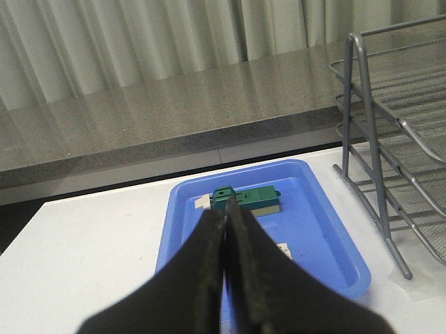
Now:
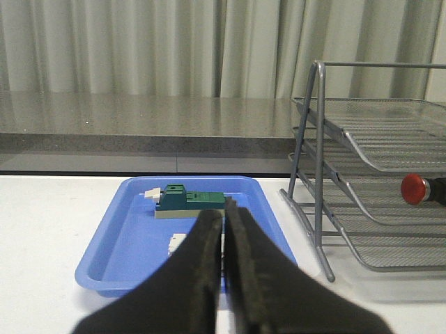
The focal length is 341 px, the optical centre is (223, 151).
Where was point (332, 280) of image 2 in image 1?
[410, 277]
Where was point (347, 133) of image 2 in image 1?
[403, 123]
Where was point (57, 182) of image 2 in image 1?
[111, 198]
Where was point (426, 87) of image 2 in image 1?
out of view
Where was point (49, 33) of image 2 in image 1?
[66, 37]
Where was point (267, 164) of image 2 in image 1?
[314, 137]
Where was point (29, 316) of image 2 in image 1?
out of view
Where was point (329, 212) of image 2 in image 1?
[394, 204]
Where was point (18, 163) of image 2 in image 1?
[72, 185]
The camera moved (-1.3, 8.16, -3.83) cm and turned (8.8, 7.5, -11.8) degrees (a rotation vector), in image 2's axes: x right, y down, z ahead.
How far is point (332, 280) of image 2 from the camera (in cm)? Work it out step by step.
Same point in image 1: (410, 277)
Lens distortion: small
Without the rotation = (410, 277) rotated by (-8.8, -7.5, 11.8) degrees = (333, 364)
Disparity in y = 364 − 280 = 84 px
Pixels from centre = 364 − 151 = 213 px
Depth = (focal length × move down − pixels from centre × move ahead) / disparity = (341 × 8.16 − 213 × (-3.83)) / 84 = (2782.56 − (-815.79)) / 84 = 3598.35 / 84 = 42.8 cm
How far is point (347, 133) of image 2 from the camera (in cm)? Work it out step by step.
Same point in image 1: (403, 123)
Lens distortion: small
Without the rotation = (403, 123) rotated by (-8.8, -7.5, 11.8) degrees = (347, 206)
Disparity in y = 206 − 133 = 73 px
Pixels from centre = 206 − 151 = 55 px
Depth = (focal length × move down − pixels from centre × move ahead) / disparity = (341 × 8.16 − 55 × (-3.83)) / 73 = (2782.56 − (-210.65)) / 73 = 2993.21 / 73 = 41.0 cm
